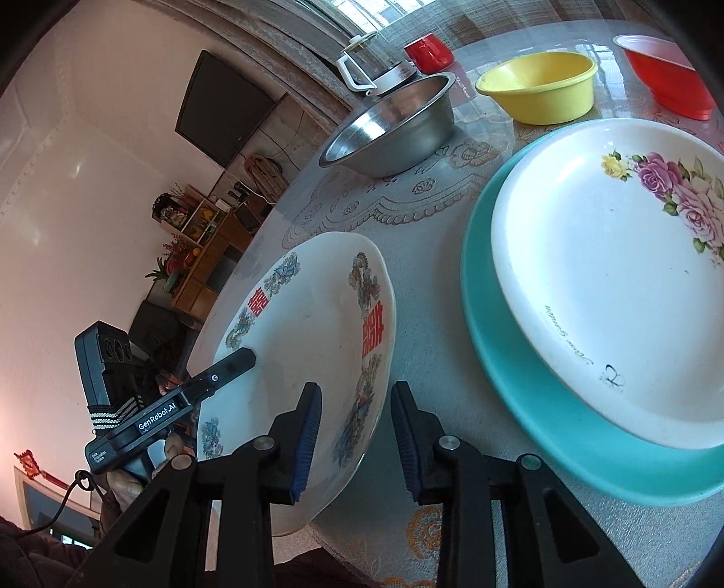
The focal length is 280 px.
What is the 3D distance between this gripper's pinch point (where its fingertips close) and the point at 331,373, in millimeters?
34

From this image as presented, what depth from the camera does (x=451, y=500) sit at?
0.056 metres

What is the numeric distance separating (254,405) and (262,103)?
1.685 meters

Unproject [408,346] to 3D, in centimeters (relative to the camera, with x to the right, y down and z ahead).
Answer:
(2.8, 1.6, 14.2)

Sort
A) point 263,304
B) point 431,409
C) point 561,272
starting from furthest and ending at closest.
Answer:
1. point 263,304
2. point 431,409
3. point 561,272

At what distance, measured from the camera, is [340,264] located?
167 millimetres

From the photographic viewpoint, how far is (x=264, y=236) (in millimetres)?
483

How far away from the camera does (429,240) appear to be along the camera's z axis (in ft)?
0.561

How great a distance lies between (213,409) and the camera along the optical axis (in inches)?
7.98

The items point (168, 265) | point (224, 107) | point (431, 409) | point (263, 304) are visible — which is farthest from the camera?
point (168, 265)

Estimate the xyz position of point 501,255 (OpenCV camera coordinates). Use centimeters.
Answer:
(5.3, -2.2, 9.0)

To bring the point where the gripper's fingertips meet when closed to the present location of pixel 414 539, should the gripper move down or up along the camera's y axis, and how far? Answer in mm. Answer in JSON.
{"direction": "down", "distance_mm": 57}

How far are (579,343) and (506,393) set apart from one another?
0.105 feet

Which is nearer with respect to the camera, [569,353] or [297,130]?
[569,353]

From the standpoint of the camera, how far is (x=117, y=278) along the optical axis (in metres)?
2.164

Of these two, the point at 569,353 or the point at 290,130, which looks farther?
the point at 290,130

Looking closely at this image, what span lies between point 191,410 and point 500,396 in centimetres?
18.5

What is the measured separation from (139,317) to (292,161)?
2.259 metres

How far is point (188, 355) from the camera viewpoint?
2468 mm

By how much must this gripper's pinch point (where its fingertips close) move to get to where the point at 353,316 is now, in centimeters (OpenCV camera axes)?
(-0.2, -3.6, 2.5)

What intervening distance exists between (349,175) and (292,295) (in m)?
0.224

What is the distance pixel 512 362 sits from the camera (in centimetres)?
8.8

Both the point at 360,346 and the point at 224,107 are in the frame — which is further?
the point at 224,107

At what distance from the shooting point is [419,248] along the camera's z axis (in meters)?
0.174

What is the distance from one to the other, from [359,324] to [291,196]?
46.5 centimetres

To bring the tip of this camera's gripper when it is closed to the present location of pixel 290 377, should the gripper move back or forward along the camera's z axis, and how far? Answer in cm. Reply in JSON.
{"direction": "forward", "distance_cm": 5.8}

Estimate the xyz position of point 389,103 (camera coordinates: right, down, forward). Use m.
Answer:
(0.041, -0.260, 0.267)
